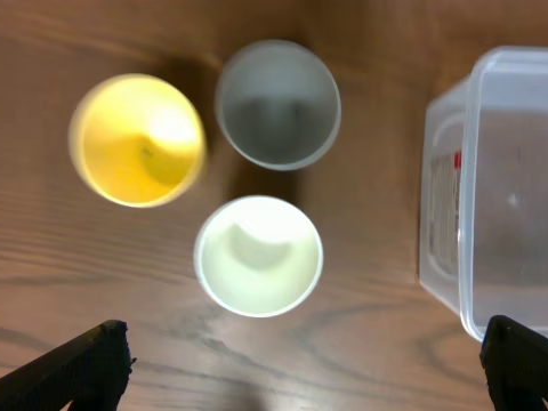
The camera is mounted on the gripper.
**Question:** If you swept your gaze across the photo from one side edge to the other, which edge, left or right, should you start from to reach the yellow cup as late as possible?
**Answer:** right

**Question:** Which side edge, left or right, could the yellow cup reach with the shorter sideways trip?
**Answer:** left

